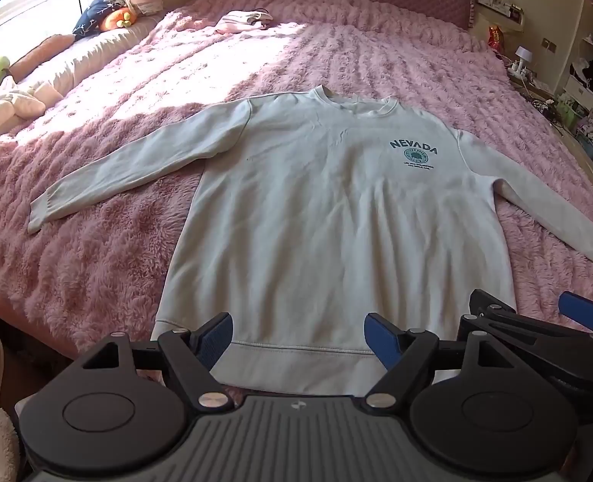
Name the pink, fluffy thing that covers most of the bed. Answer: a blanket
Are the camera and the sweatshirt @ (327,223) separated by more than 60 cm? Reply YES or NO. Answer: NO.
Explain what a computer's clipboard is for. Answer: A clipboard temporarily holds copied or cut data so that it can be pasted elsewhere.
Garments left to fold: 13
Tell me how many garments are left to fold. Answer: There are 13 garments left to fold.
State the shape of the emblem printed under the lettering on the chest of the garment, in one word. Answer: round
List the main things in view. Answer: sweatshirt, bed, pink blanket, lamp, robot gripper
